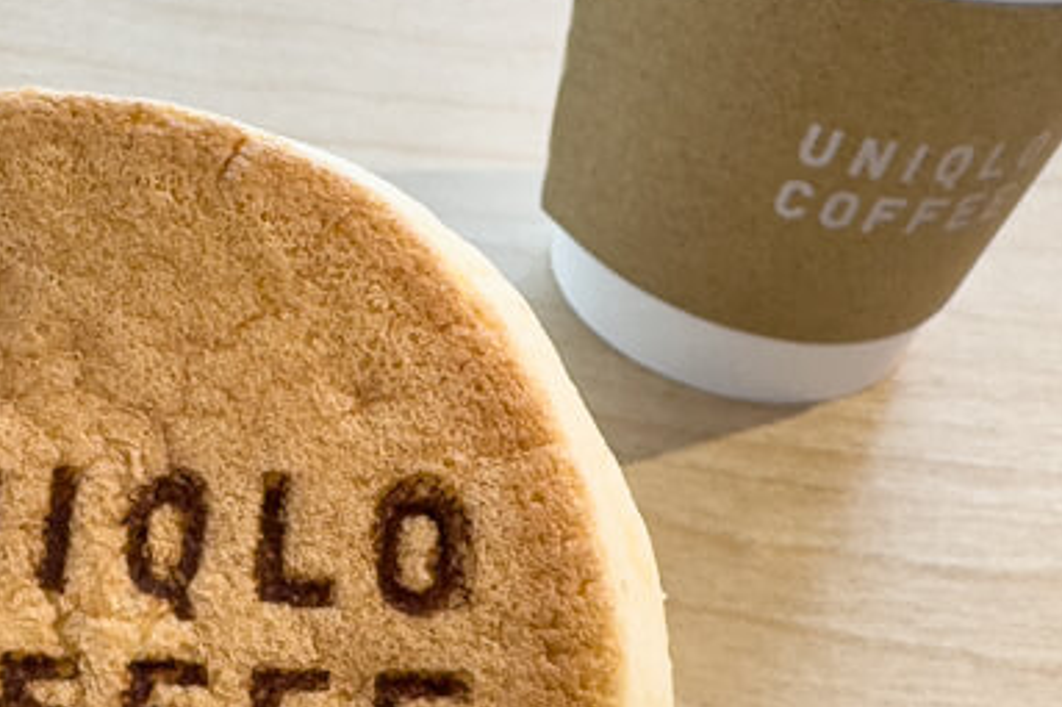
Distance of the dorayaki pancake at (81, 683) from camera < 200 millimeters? Nope
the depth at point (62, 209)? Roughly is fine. 248 millimeters
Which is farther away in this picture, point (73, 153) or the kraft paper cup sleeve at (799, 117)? The kraft paper cup sleeve at (799, 117)
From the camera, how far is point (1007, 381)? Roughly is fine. 348 millimeters
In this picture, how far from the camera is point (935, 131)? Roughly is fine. 291 millimeters
